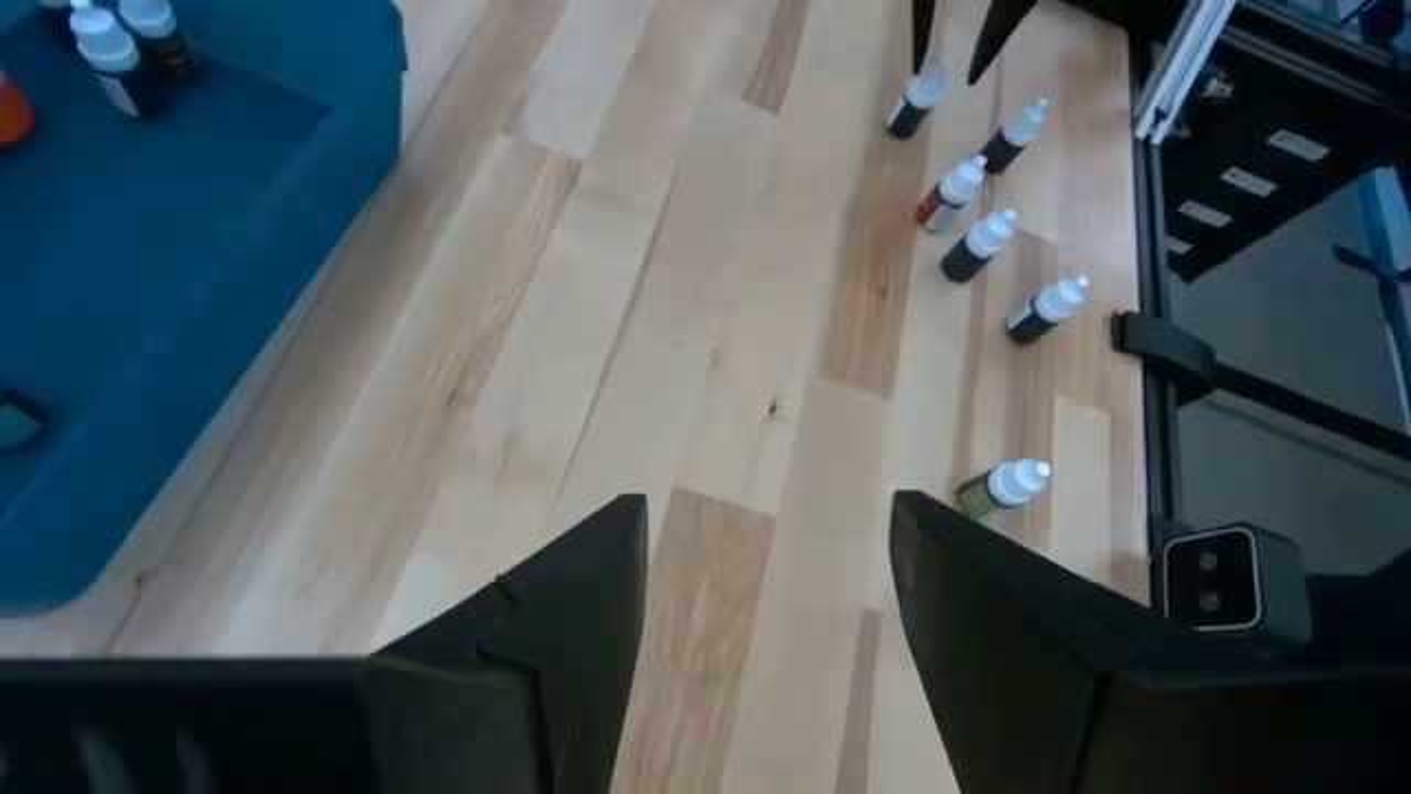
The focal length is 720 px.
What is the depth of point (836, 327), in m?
0.353
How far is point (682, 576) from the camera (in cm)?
28.6
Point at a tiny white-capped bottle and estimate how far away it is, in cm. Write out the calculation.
Position in the image: (1050, 307)
Edges: (1010, 336), (1087, 281)
Size in the image = √((1087 - 1010)² + (336 - 281)²) = 95 px
Actual size ≈ 4.6 cm
Distance = focal length × actual size / size in the image = 720 × 4.6 / 95 = 34.9 cm
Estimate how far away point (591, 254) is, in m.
0.335
